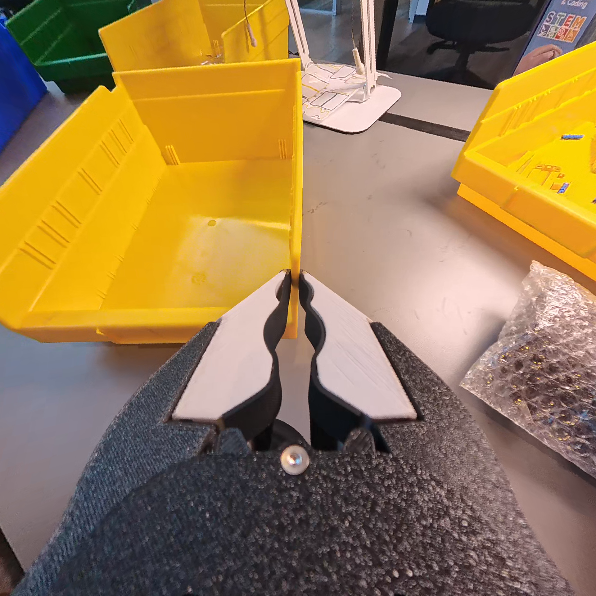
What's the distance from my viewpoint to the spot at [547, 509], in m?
0.149 meters
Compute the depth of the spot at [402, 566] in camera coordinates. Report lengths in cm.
3.9 centimeters
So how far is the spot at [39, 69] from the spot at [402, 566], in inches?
31.9 inches
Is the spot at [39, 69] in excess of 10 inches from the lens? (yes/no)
Yes
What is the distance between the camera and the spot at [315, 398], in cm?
7.4 centimeters
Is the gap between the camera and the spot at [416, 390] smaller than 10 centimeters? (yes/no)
Yes
